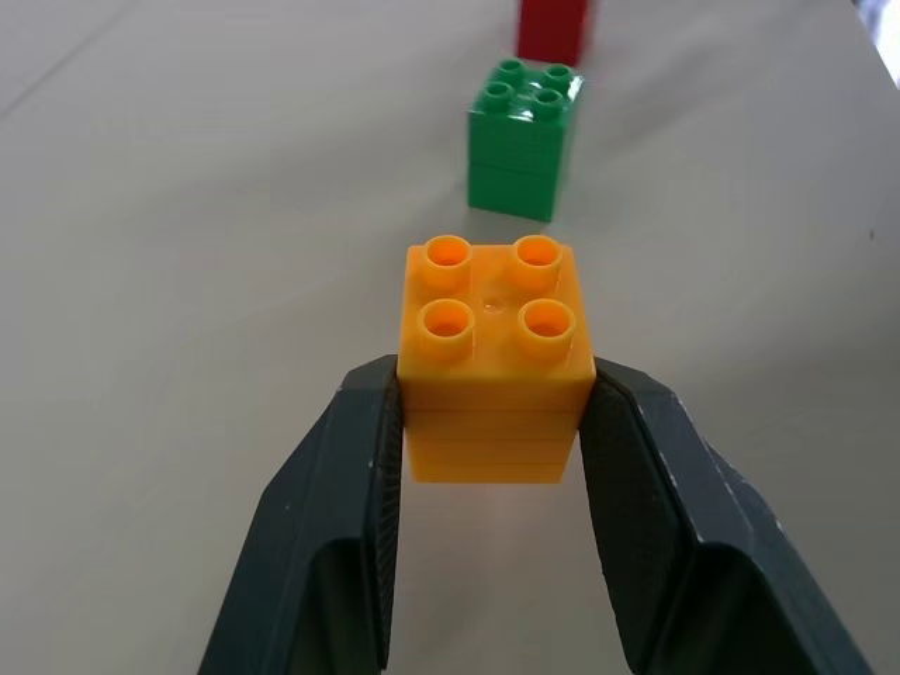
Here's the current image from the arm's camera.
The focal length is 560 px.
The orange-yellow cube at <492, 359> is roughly 0.032 meters across.
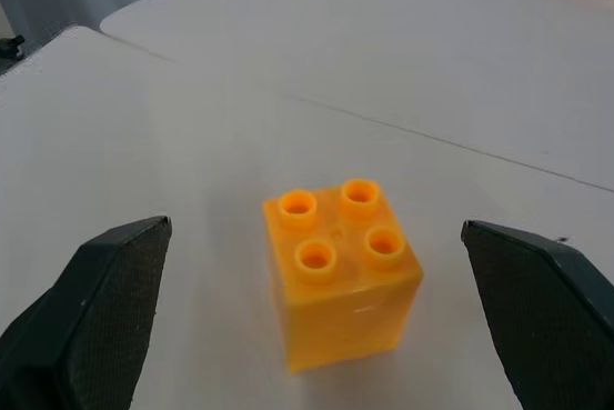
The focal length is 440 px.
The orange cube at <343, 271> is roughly 0.033 meters across.
